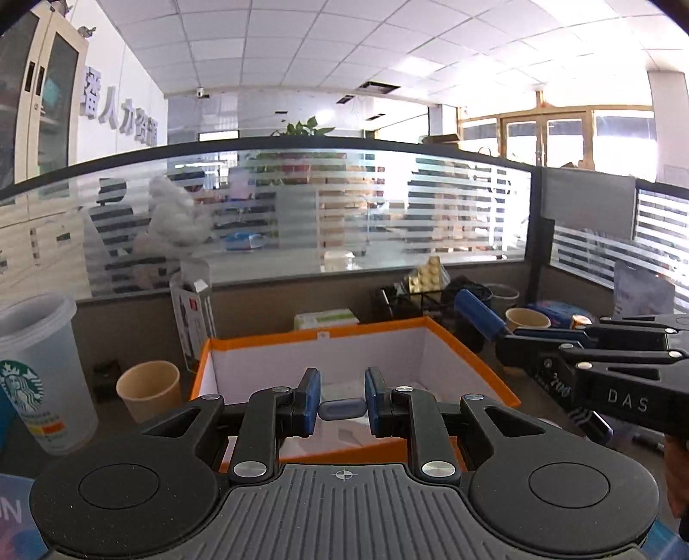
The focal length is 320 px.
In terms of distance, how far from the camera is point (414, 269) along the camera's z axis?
1.812 ft

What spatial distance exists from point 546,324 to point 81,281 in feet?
2.436

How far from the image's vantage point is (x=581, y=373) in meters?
0.114

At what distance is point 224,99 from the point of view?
13.177 ft

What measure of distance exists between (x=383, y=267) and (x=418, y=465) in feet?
1.620

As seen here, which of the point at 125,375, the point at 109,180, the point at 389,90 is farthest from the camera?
the point at 389,90

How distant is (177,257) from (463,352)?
41.4 centimetres

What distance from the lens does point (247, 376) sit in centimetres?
38.0

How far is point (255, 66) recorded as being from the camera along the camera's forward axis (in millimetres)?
3130

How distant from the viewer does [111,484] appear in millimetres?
45

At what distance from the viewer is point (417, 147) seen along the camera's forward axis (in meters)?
0.492

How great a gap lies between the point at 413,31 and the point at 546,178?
286.9 centimetres

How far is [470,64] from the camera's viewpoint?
2921 millimetres

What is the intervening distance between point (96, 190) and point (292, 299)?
365 mm

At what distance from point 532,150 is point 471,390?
4750 mm

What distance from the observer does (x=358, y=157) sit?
46.9 centimetres

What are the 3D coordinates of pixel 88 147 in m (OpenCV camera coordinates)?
(-1.858, -1.077, 1.570)

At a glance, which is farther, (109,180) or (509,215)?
(509,215)

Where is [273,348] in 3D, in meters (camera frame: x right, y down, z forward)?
(-0.087, 0.061, 0.374)

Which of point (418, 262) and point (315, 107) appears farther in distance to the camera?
point (315, 107)

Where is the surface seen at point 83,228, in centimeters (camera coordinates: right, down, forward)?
(-40.6, -10.7, 36.5)

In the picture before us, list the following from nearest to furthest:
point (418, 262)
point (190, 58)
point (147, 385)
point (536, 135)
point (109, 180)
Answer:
point (147, 385)
point (109, 180)
point (418, 262)
point (190, 58)
point (536, 135)
